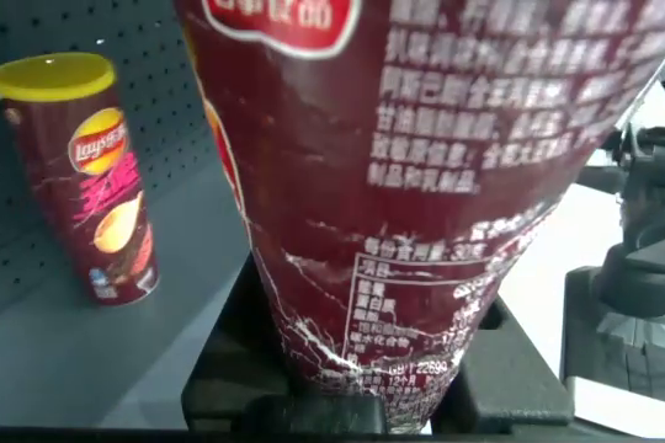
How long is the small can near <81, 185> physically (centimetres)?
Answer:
20.1 cm
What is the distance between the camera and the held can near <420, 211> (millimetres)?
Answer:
45 mm
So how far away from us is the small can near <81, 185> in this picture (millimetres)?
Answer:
282 mm
